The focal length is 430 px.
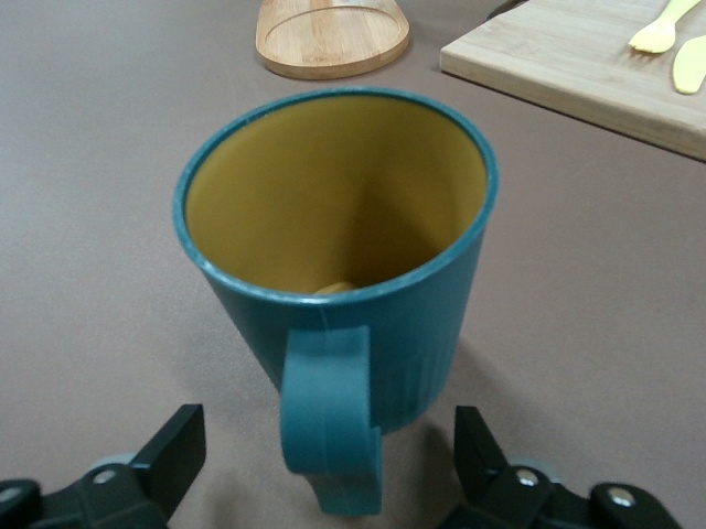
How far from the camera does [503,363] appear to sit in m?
0.175

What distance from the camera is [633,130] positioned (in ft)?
0.855

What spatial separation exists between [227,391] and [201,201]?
0.092 metres

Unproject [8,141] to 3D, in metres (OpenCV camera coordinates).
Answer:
(-0.266, -0.098, 0.324)

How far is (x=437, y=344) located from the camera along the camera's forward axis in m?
0.113

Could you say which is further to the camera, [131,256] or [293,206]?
[131,256]

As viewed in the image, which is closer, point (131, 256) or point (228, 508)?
point (228, 508)

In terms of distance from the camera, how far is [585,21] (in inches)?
13.26

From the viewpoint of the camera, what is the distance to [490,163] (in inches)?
4.22

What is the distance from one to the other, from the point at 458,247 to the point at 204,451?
0.118m

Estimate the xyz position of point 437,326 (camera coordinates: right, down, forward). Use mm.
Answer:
(20, 14, 106)

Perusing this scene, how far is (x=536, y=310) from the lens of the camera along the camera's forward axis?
0.189m

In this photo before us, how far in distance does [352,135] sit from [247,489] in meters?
0.130

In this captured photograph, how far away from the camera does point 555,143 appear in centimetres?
26.6

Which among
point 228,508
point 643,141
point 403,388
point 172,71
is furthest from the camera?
point 172,71

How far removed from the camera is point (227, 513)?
14.8cm

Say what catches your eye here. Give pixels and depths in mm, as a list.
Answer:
- cup (332, 254): 185 mm

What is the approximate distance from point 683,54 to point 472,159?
0.273 metres
